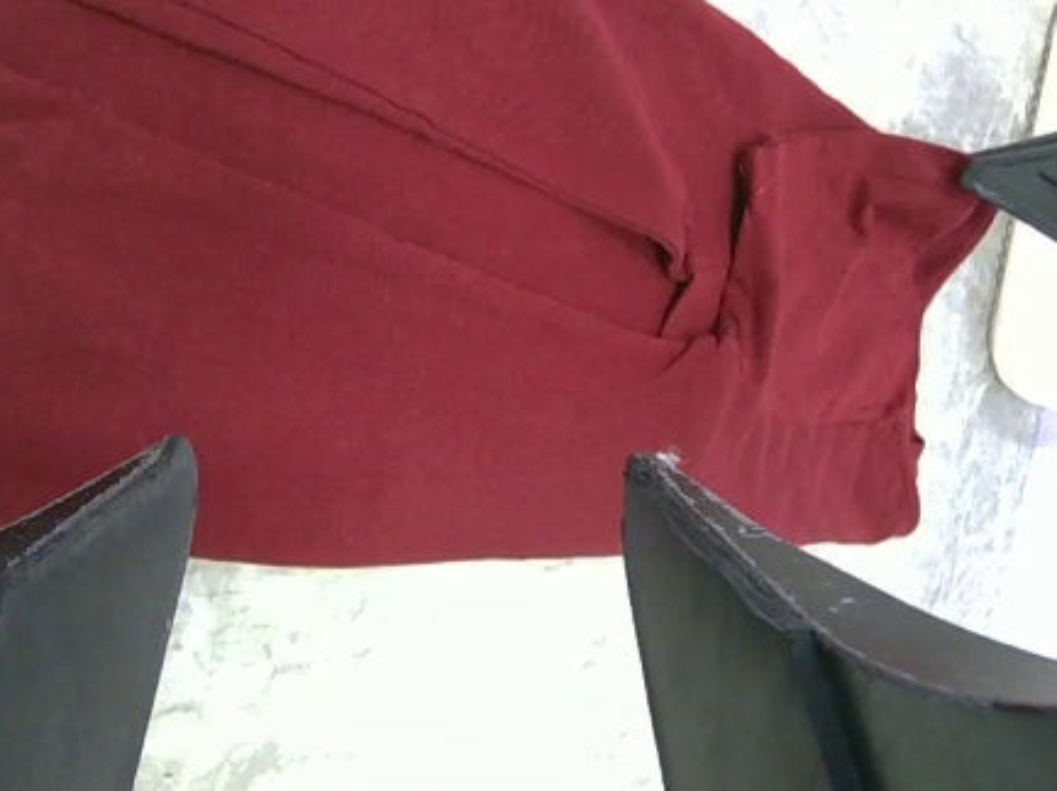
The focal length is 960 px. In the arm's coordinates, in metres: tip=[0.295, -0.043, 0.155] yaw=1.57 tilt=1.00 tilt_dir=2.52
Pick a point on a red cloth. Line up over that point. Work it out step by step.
Red cloth: pixel (220, 106)
Where the gripper would land: (71, 370)
Gap right in the picture ~ 0.045 m
Gap up in the picture ~ 0.072 m
Picture right, in the arm's axes = (cos(yaw), sin(yaw)) = (cos(1.57), sin(1.57)) = (0.001, 1.000)
Picture up, in the arm's axes = (-sin(yaw), cos(yaw)) = (-1.000, 0.001)
Move = gap right * picture right + gap up * picture up = 0.045 * (0.001, 1.000) + 0.072 * (-1.000, 0.001) = (-0.072, 0.045) m
Goal = tip + move = (0.295, -0.043) + (-0.072, 0.045) = (0.223, 0.002) m
Distance to move = sqrt((-0.072)**2 + 0.045**2) = 0.085 m
Lined up already (within 0.02 m)? 0.085 >= 0.02, so no
